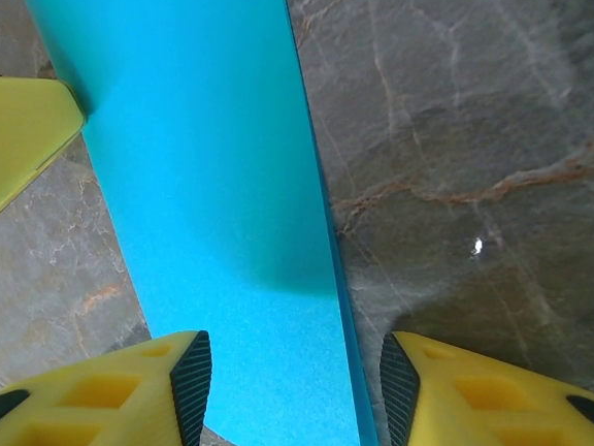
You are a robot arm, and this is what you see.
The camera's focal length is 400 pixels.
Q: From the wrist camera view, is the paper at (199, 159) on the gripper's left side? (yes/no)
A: Yes.
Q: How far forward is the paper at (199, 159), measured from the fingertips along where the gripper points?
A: 3.0 cm.
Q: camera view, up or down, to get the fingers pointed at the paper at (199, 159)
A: Up.
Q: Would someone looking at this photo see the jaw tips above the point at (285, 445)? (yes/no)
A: Yes.
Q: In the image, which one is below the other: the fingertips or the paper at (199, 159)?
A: The fingertips.
